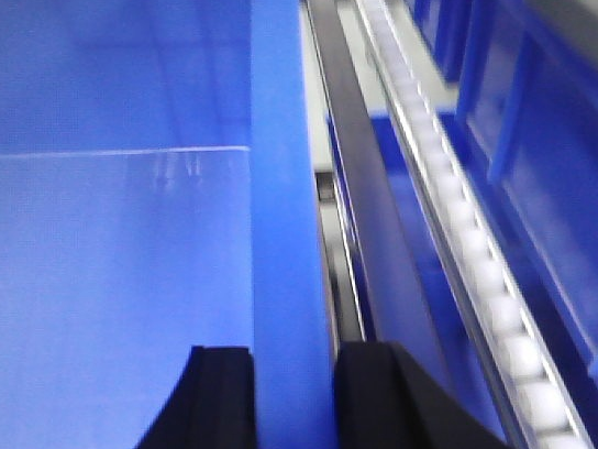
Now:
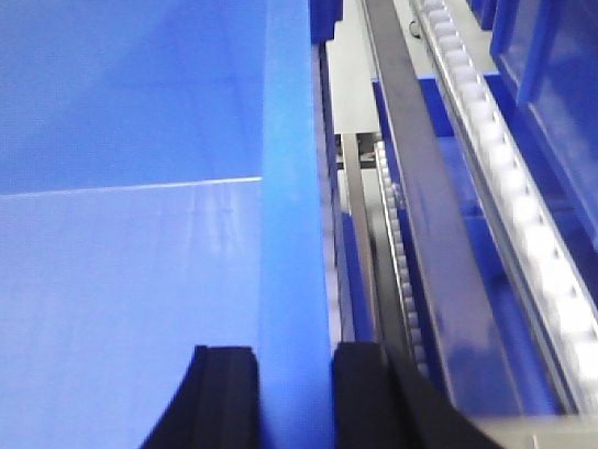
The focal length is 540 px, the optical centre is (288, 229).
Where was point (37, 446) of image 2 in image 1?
[6, 406]
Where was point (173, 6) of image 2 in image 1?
out of view
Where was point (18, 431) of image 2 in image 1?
out of view
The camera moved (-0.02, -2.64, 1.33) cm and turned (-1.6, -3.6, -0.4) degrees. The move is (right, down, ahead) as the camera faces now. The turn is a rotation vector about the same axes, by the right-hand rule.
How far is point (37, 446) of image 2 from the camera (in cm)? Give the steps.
Match in image 1: (6, 406)
Lens distortion: small
Without the rotation = (6, 406) rotated by (1.6, 3.6, 0.4) degrees = (49, 383)
Shift in y = 383 - 446 = -63 px
Pixels from centre = 383 - 229 = 154 px
Depth = (focal length * move down - pixels from centre * move ahead) / shift = (540 * (-2.64) - 154 * 1.33) / (-63) = (-1425.6 - 204.82) / (-63) = -1630.42 / (-63) = 25.9 cm
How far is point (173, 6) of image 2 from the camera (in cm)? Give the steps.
Match in image 1: out of view, so can't triangulate
Depth by eye ~ 24.5 cm
